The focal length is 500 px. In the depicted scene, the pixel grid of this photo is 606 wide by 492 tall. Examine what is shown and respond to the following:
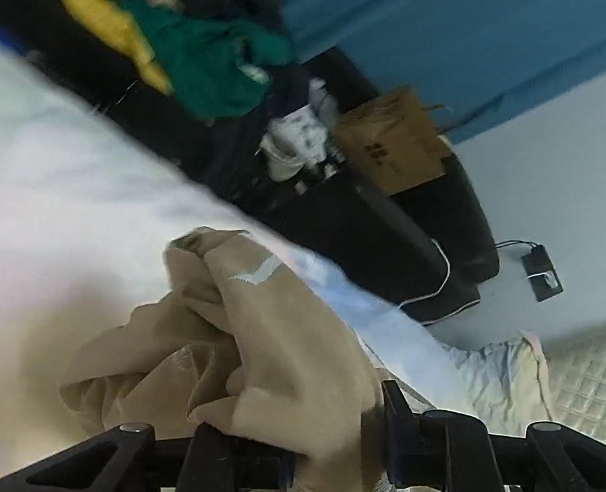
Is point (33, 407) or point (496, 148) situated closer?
point (33, 407)

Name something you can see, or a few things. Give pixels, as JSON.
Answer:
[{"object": "dark couch", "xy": [350, 212]}, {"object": "brown paper bag", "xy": [393, 142]}, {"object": "tan garment", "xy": [270, 358]}]

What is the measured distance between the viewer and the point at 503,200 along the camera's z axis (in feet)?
5.46

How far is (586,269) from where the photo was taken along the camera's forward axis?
4.466 feet

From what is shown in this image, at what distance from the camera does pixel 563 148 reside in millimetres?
1580

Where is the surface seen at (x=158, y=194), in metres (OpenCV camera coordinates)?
(-0.128, -0.046, 0.426)

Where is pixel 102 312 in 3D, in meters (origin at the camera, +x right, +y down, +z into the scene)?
(-0.146, 0.046, 0.339)

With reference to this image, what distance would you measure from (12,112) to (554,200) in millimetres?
1615

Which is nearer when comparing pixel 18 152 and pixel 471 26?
pixel 18 152

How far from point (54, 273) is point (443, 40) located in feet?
5.12

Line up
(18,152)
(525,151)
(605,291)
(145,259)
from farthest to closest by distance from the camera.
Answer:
(525,151) → (605,291) → (145,259) → (18,152)

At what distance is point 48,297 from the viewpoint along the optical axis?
0.31 meters

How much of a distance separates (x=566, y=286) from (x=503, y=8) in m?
0.94

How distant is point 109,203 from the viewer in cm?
38.1

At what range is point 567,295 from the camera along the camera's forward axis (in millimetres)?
1368

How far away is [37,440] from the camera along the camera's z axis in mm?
255

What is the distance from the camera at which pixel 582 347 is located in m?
1.17

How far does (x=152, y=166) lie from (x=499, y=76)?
5.245 feet
